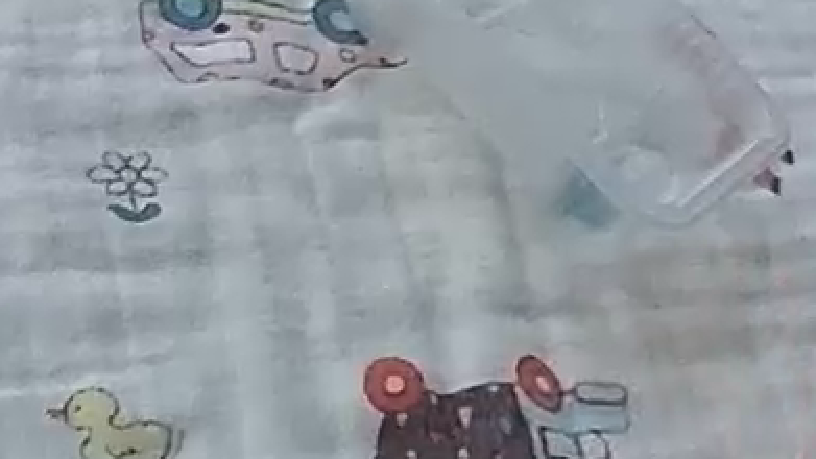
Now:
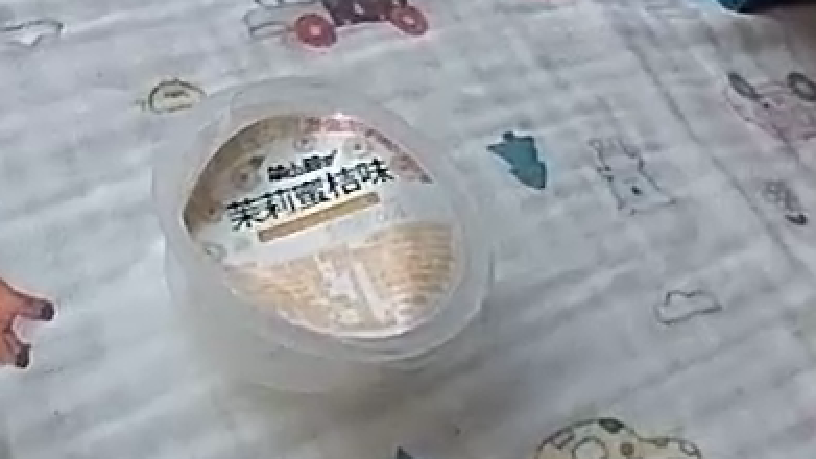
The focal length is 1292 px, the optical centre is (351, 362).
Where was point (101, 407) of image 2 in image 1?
out of view
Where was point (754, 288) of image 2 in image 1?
out of view
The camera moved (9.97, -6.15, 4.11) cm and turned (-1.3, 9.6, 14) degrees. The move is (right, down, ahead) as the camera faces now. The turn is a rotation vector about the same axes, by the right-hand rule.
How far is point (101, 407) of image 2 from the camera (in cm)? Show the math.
Match in image 1: out of view, so can't triangulate
Estimated depth ~ 24.7 cm
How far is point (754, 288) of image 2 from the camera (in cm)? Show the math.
Match in image 1: out of view, so can't triangulate
Estimated depth ~ 33.4 cm
